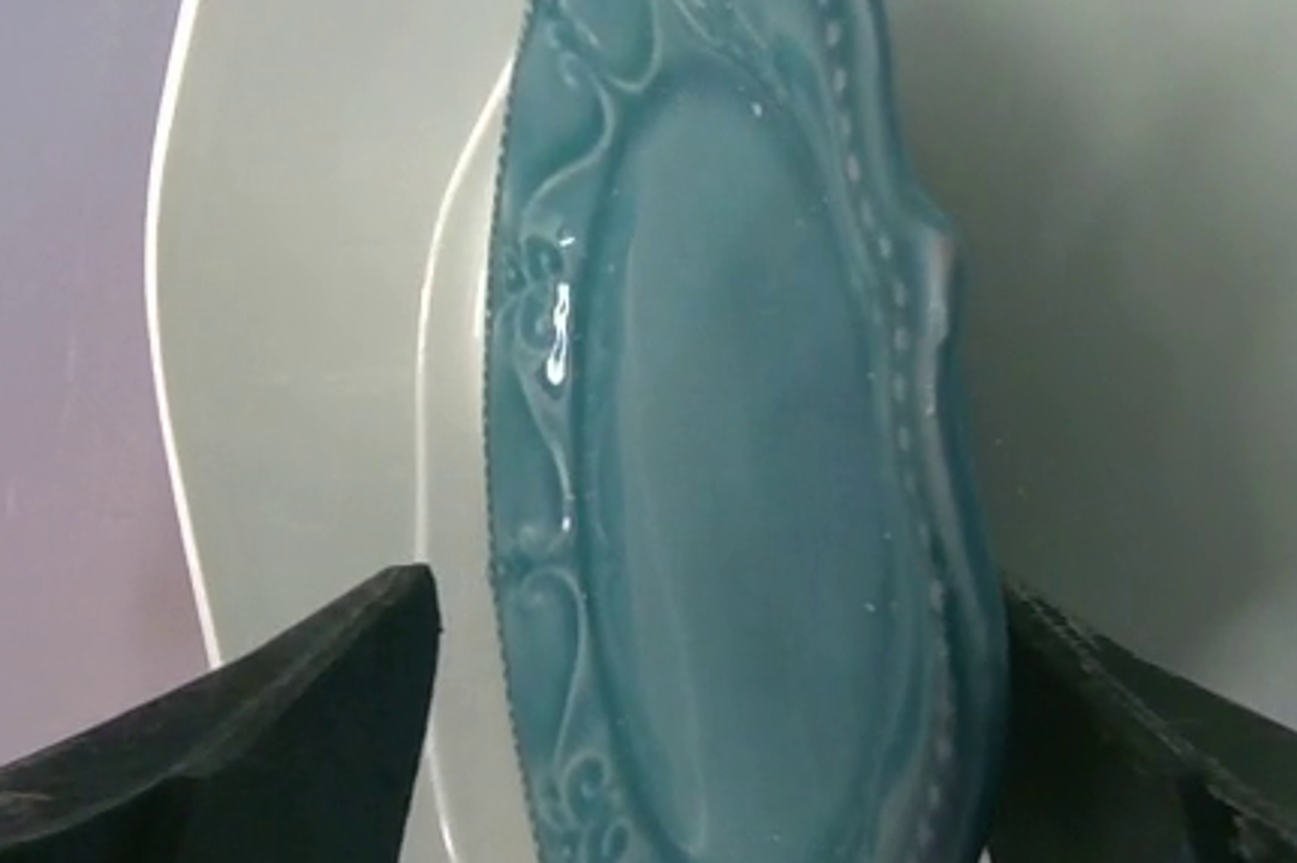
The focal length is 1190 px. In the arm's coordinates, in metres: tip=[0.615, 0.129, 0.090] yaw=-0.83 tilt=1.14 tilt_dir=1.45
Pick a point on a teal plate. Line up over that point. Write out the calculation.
Teal plate: pixel (744, 575)
Going straight down, the gripper lands at: (758, 582)
Error right in the image ~ -0.004 m
Error up in the image ~ 0.001 m
Image right, in the arm's axes = (cos(yaw), sin(yaw)) = (cos(-0.83), sin(-0.83)) = (0.675, -0.738)
Image up, in the arm's axes = (-sin(yaw), cos(yaw)) = (0.738, 0.675)
Move = error right * image right + error up * image up = -0.004 * (0.675, -0.738) + 0.001 * (0.738, 0.675) = (-0.002, 0.004) m
New position = tip + move = (0.615, 0.129) + (-0.002, 0.004) = (0.613, 0.133) m
Length of the move = sqrt((-0.002)**2 + 0.004**2) = 0.004 m
Lined up before moving (within 0.02 m)? 0.004 < 0.02, so yes
